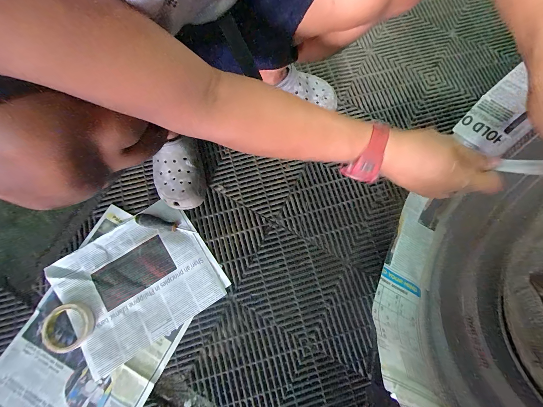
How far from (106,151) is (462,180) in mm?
402

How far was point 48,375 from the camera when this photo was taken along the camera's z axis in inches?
20.09

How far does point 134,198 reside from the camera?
24.15 inches

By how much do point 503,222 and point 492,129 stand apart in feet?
0.512

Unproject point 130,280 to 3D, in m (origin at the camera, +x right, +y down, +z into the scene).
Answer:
(-0.322, 0.176, 0.552)

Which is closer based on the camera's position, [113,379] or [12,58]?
[12,58]

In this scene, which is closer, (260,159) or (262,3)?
(262,3)

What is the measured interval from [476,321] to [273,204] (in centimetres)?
42.9

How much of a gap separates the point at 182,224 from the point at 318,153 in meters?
0.419

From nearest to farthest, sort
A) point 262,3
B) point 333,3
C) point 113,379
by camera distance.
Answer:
point 333,3, point 262,3, point 113,379

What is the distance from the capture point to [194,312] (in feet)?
1.778

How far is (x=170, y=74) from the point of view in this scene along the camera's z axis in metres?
0.216

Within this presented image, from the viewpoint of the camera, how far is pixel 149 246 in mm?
577

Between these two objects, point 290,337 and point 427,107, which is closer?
point 290,337

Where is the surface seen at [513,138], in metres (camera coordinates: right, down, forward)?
(0.397, -0.107, 0.397)

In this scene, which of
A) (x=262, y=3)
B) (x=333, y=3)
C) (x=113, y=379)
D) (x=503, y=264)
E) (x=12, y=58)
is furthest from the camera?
(x=113, y=379)

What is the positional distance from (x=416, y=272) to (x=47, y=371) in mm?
760

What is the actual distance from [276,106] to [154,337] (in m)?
0.539

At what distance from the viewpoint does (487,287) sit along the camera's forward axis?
372 millimetres

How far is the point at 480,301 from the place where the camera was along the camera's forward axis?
364mm

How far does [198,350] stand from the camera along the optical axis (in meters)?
0.529

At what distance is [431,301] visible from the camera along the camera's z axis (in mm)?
392

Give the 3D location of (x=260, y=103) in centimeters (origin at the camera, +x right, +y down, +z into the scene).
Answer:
(-1.3, -11.6, 28.0)
